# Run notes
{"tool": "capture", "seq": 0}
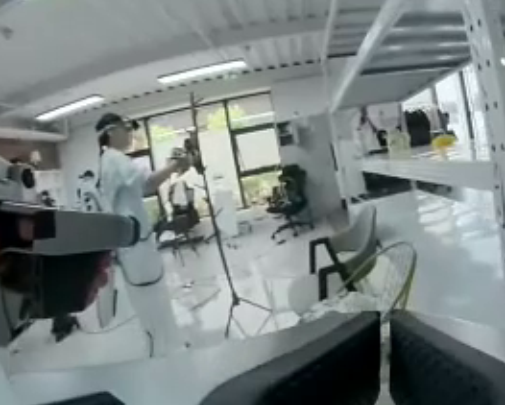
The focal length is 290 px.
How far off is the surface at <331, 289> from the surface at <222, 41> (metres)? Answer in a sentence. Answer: As the crow flies, the surface at <222, 41> to the surface at <331, 289> is 3.30 m.
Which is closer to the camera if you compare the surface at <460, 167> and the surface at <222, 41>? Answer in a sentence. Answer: Out of the surface at <460, 167> and the surface at <222, 41>, closest to the camera is the surface at <460, 167>.
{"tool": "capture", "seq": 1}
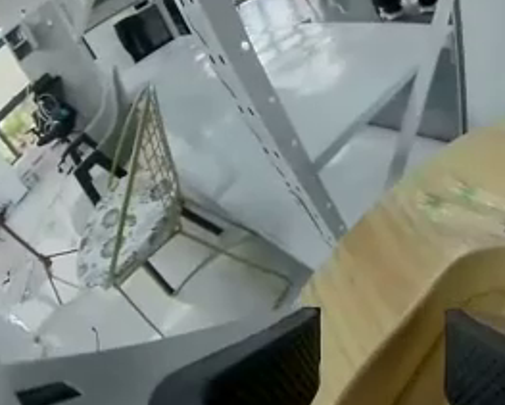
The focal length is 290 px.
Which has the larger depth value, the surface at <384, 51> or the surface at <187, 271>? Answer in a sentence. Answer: Comparing how far the surface at <384, 51> and the surface at <187, 271> are from the camera, the farther is the surface at <187, 271>.
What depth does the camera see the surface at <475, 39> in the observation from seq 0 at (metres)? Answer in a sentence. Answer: Measured from the camera, the surface at <475, 39> in the observation from seq 0 is 0.28 m away.
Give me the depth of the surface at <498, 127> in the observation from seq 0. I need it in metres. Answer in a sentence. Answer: The depth of the surface at <498, 127> in the observation from seq 0 is 0.28 m.
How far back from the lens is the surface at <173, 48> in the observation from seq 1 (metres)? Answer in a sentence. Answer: Along the camera's viewing axis, the surface at <173, 48> in the observation from seq 1 is 1.67 m out.
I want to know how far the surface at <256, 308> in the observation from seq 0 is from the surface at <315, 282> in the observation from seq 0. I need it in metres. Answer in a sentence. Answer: Between the surface at <256, 308> in the observation from seq 0 and the surface at <315, 282> in the observation from seq 0, the distance is 1.07 m.
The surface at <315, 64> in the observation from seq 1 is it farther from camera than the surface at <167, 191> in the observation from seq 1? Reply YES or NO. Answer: NO
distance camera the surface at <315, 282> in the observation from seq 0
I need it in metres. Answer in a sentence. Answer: The range from the camera to the surface at <315, 282> in the observation from seq 0 is 1.57 m.
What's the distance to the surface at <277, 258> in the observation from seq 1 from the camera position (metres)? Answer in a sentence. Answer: Measured from the camera, the surface at <277, 258> in the observation from seq 1 is 1.18 m away.
